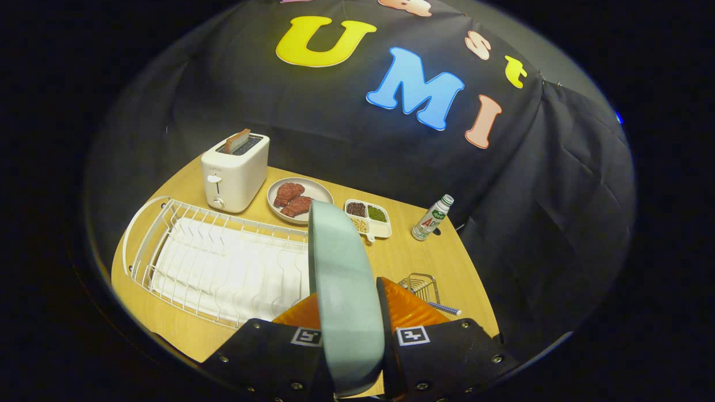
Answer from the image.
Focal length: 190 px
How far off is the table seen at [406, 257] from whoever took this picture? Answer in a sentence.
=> The camera is 53.2 cm from the table seen at [406, 257].
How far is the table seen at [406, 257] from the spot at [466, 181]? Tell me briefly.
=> Approximately 58.0 cm.
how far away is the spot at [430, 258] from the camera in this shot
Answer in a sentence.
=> It's about 56.2 cm away.
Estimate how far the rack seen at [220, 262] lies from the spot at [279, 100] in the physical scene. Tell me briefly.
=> Roughly 57.2 cm.
